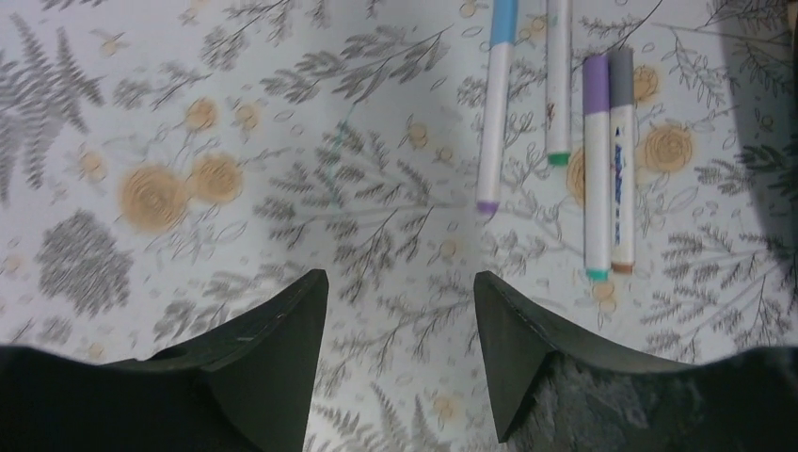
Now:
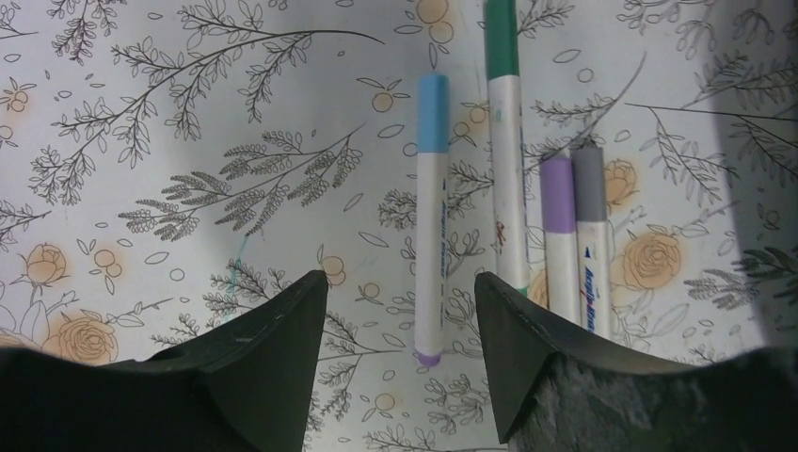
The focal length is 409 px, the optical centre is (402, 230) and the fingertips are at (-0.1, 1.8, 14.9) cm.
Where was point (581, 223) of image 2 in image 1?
[613, 109]
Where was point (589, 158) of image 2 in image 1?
[623, 57]
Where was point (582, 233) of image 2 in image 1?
[615, 116]
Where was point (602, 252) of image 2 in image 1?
[630, 132]
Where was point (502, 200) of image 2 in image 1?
[553, 84]
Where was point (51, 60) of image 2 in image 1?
out of view
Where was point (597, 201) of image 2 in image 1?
[627, 92]
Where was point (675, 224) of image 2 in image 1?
[688, 120]
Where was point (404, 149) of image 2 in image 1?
[480, 46]
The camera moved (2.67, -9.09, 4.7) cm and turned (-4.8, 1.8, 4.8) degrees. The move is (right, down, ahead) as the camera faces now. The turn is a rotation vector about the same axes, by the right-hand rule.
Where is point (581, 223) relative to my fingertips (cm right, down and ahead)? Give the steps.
Match in image 1: (613, 109)
Lens distortion: small
Without the rotation = (613, 109) rotated by (4.8, -1.8, -4.8) degrees = (591, 56)
Disparity in y = 56 − 223 = -167 px
Pixels from centre = 56 − 230 = -174 px
Depth = (focal length × move down − pixels from centre × move ahead) / disparity = (409 × (-9.09) − (-174) × 4.7) / (-167) = (-3717.81 − (-817.8)) / (-167) = -2900.01 / (-167) = 17.4 cm
Right of the camera = (x − centre x) × depth / focal length = (581 − 402) × 17.4 / 409 = 7.6 cm
Down from the camera = (y − centre y) × depth / focal length = (223 − 230) × 17.4 / 409 = -0.3 cm
Offset = (right, down, depth) − fingertips = (7.6, -0.3, 17.4) − (-0.1, 1.8, 14.9) = (7.7, -2.1, 2.5) cm
Would closing now pinch that exact spot? no
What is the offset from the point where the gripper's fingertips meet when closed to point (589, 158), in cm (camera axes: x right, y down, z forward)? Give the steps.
Match in image 1: (623, 57)
Lens distortion: small
Without the rotation = (623, 57) rotated by (4.8, -1.8, -4.8) degrees = (599, 0)
Disparity in y = 0 − 158 = -158 px
Pixels from centre = 0 − 230 = -230 px
Depth = (focal length × move down − pixels from centre × move ahead) / disparity = (409 × (-9.09) − (-230) × 4.7) / (-158) = (-3717.81 − (-1081)) / (-158) = -2636.81 / (-158) = 16.7 cm
Right of the camera = (x − centre x) × depth / focal length = (589 − 402) × 16.7 / 409 = 7.6 cm
Down from the camera = (y − centre y) × depth / focal length = (158 − 230) × 16.7 / 409 = -2.9 cm
Offset = (right, down, depth) − fingertips = (7.6, -2.9, 16.7) − (-0.1, 1.8, 14.9) = (7.7, -4.7, 1.8) cm
Would closing now pinch that exact spot? no
